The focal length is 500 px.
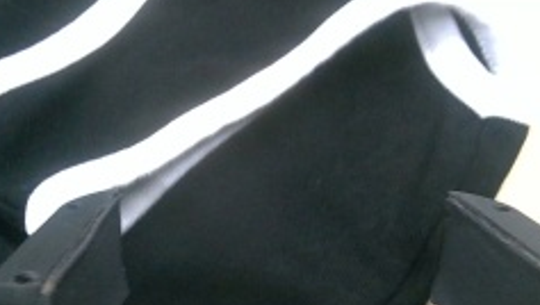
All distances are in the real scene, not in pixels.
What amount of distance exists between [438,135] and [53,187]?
11.1 cm

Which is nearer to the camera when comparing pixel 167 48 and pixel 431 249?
pixel 431 249

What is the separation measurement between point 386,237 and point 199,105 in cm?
6.9

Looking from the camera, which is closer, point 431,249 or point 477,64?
point 431,249

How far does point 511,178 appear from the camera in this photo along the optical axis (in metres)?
0.135

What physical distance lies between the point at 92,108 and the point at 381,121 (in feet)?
0.300

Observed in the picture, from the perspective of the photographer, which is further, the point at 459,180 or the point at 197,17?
the point at 197,17

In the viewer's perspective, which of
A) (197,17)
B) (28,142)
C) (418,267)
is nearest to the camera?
(418,267)

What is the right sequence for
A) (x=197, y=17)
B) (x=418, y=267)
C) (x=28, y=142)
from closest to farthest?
1. (x=418, y=267)
2. (x=28, y=142)
3. (x=197, y=17)

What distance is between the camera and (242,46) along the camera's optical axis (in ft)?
0.553

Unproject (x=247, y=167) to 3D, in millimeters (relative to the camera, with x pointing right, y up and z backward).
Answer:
(-7, -5, -147)

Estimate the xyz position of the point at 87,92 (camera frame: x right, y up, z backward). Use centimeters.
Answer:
(-6.0, 2.0, -15.9)

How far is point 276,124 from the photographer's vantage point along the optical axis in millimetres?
157

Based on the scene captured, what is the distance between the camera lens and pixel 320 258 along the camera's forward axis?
128mm

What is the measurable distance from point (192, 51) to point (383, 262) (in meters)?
0.093

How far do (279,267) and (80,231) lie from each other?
2.31 inches

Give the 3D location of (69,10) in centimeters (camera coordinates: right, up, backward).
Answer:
(-7.1, 5.1, -17.5)

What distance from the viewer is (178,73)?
0.165 m

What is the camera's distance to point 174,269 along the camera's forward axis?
0.126 metres

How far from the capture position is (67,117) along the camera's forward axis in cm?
15.5

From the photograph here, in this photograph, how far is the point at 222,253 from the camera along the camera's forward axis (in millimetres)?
127

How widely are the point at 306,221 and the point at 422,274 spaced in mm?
32

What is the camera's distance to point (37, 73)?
160mm
